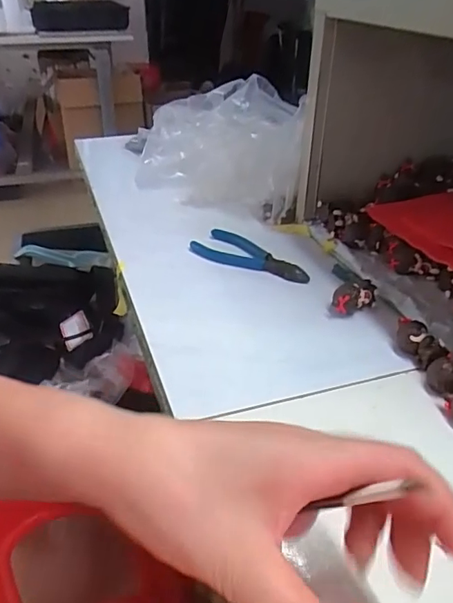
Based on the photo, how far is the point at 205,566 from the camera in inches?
6.97

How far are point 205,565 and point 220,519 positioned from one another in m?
0.016

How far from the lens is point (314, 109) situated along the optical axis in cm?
52.6

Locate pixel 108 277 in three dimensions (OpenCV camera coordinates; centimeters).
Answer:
(-16.9, -3.5, 73.9)

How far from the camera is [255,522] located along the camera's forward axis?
18.1cm

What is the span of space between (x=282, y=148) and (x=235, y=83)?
313mm

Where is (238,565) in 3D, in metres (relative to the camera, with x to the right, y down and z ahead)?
(0.004, 0.090, 0.175)

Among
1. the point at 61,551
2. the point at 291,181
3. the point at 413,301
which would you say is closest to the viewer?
the point at 413,301

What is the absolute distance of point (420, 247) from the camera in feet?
1.524

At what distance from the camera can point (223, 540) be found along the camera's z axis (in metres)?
0.177

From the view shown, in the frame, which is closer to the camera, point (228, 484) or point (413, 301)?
point (228, 484)

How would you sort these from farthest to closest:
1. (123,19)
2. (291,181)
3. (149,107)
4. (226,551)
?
(149,107) → (123,19) → (291,181) → (226,551)

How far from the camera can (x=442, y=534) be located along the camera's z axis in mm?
195

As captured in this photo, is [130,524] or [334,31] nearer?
[130,524]

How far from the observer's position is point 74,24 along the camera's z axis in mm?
2333

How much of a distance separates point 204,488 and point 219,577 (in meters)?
0.030

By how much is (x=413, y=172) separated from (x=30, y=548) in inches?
40.61

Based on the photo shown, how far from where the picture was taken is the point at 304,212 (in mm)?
577

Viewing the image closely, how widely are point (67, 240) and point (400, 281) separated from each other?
36.71 inches

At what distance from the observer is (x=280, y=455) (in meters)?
0.192

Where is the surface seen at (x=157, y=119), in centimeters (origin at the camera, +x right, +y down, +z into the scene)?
(-11.2, -29.3, 83.8)

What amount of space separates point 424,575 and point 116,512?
122 mm

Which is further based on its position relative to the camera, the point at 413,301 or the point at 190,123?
the point at 190,123
